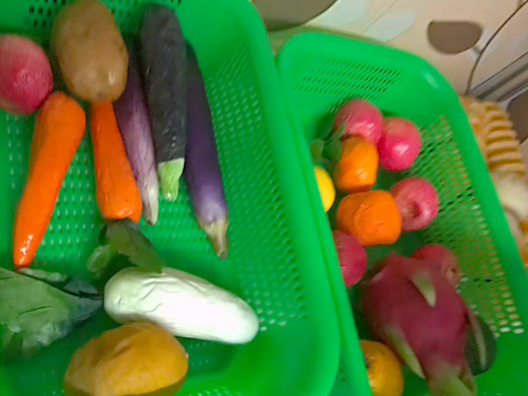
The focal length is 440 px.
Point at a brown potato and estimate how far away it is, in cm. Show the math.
Pixel: (86, 41)
Edge pixels: (58, 63), (123, 39)
Size in the image = sqrt((123 - 58)**2 + (63 - 39)**2) = 69 px
Physical size ~ 5.4 cm
Distance from the camera = focal length * physical size / size in the image = 440 * 5.4 / 69 = 34.4 cm
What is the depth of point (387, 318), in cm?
40.1
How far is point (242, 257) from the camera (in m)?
0.392
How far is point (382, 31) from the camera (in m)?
0.533
